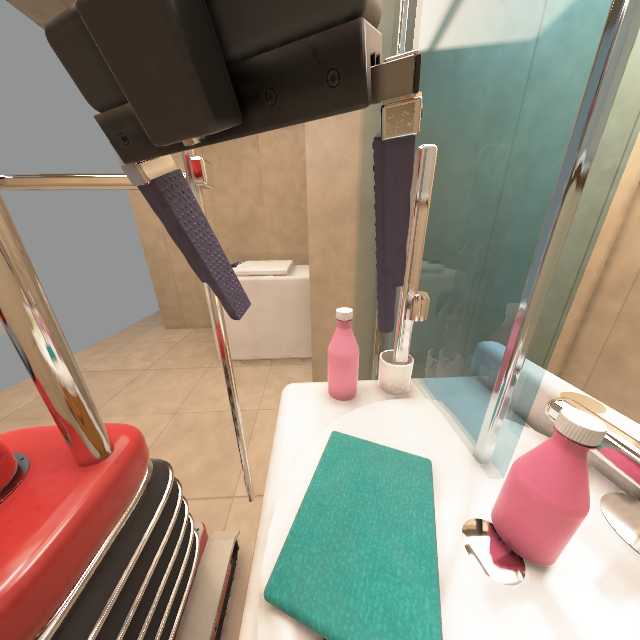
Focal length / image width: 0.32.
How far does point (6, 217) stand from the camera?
287 millimetres

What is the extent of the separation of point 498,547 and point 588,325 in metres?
1.983

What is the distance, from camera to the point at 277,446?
1.258 ft

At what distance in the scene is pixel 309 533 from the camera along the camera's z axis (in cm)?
24.7

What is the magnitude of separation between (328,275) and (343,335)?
950 mm

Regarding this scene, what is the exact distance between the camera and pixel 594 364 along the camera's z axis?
4.767ft

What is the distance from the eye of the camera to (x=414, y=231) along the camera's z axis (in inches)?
15.09

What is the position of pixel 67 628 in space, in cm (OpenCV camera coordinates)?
(-40.6, 49.6, 37.0)

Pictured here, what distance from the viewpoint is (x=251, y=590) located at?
233mm

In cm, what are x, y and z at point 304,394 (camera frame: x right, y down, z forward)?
(-3.4, 16.2, 50.0)

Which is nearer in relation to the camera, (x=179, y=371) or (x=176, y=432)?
(x=176, y=432)

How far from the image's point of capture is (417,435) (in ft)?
1.238

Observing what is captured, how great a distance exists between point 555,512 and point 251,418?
1647 millimetres

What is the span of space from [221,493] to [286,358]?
1289 mm

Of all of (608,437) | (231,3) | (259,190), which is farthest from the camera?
(259,190)

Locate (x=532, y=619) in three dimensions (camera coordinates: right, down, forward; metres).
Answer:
(0.182, 0.257, 0.198)

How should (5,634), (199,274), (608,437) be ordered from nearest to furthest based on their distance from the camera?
(199,274)
(608,437)
(5,634)

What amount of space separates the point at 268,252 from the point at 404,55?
2947 millimetres

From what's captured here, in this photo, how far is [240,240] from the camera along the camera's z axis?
9.139ft

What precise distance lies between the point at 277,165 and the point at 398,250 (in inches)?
116.73

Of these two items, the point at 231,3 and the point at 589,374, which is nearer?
the point at 231,3

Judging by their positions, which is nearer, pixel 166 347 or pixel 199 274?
pixel 199 274

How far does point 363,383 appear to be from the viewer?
1.748 feet
